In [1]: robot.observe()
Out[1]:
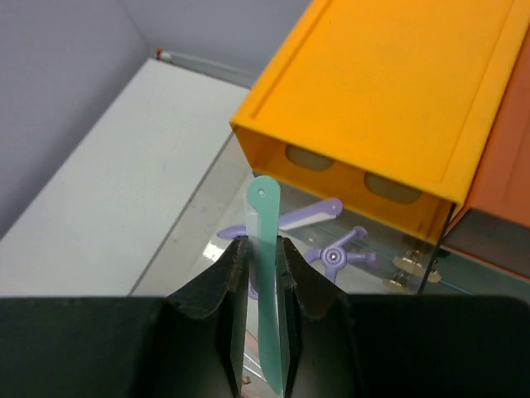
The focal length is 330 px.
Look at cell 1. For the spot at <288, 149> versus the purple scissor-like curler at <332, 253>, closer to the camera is the purple scissor-like curler at <332, 253>.
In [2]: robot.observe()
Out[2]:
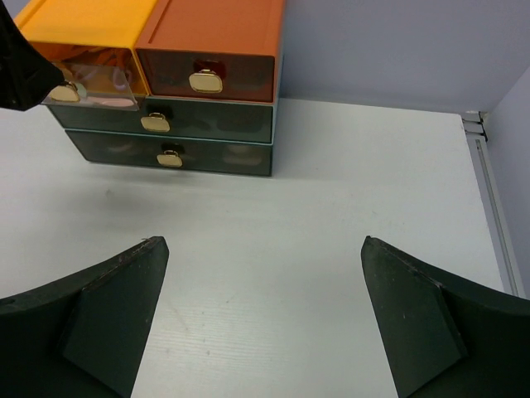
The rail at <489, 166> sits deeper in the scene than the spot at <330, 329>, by sixteen centimetres.
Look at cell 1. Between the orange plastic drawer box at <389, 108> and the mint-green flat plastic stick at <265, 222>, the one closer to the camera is the mint-green flat plastic stick.
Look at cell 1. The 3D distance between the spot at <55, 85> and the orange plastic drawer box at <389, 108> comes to fifty-eight centimetres.
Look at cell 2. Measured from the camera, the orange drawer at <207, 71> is thirty-eight centimetres away.
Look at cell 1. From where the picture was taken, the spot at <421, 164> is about twenty centimetres away.
